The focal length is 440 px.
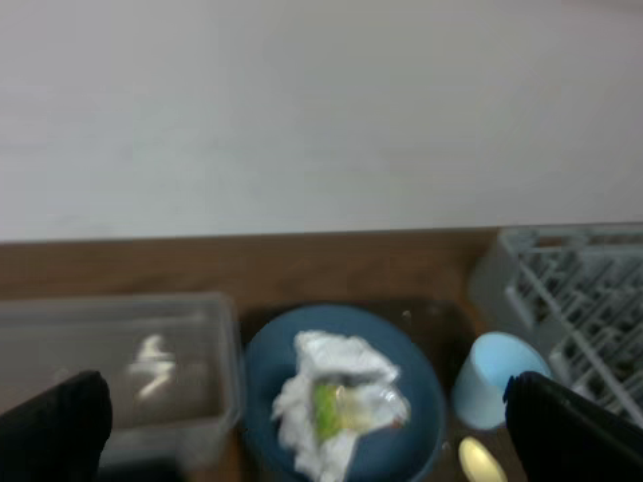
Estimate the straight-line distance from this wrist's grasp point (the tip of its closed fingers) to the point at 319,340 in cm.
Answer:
38.6

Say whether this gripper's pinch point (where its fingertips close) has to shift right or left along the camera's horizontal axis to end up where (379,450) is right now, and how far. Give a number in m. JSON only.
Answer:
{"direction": "right", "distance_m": 0.061}

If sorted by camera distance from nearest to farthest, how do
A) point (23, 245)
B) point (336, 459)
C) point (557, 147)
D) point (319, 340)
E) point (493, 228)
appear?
point (336, 459), point (319, 340), point (23, 245), point (557, 147), point (493, 228)

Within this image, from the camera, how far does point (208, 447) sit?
0.361 meters

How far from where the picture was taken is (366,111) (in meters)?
0.542

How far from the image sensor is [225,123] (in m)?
0.504

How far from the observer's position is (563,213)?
0.795 m

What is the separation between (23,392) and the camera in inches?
16.08

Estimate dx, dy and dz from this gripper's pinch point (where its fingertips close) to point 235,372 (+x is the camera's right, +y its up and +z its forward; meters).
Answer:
(-0.073, -0.084, 0.290)

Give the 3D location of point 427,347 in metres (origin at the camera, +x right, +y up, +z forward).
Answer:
(0.130, -0.130, 0.536)

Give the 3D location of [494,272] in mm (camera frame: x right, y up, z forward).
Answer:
(224, -41, 571)

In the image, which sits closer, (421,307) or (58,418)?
(58,418)

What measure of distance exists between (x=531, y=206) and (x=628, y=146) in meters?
0.174

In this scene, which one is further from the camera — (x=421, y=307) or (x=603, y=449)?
(x=421, y=307)

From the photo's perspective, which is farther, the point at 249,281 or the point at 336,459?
the point at 249,281

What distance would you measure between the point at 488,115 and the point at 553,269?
228 millimetres

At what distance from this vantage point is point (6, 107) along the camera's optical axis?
0.427 m

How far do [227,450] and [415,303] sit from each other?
30.4 centimetres

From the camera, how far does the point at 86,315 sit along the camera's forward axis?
386mm

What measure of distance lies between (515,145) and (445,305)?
0.863ft

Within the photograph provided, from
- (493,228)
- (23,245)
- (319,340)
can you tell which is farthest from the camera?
(493,228)

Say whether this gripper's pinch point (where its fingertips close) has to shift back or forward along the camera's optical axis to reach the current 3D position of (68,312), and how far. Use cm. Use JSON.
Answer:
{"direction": "forward", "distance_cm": 28.6}

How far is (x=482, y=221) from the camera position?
749 mm

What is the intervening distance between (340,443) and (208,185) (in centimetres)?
34.6

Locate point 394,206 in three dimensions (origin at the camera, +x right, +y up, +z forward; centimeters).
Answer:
(11.1, 5.2, 66.9)

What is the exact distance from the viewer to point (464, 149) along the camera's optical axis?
24.69 inches

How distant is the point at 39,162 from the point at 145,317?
232 millimetres
